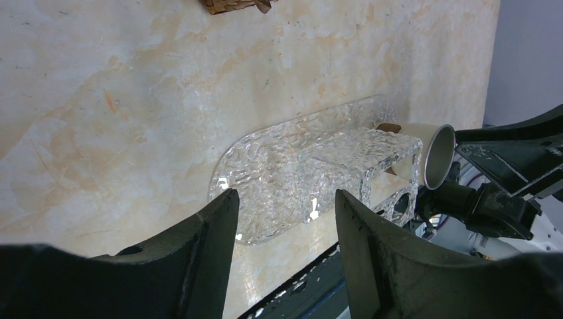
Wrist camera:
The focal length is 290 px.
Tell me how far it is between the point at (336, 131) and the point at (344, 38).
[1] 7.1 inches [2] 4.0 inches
[2] 4.0 inches
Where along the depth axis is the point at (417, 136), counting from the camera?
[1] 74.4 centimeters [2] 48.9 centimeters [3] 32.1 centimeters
[3] 32.1 centimeters
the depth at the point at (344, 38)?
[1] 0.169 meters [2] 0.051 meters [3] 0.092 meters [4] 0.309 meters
[4] 0.309 meters
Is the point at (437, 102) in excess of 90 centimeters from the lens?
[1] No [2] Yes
[1] No
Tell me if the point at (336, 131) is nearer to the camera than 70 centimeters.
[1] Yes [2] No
[1] Yes
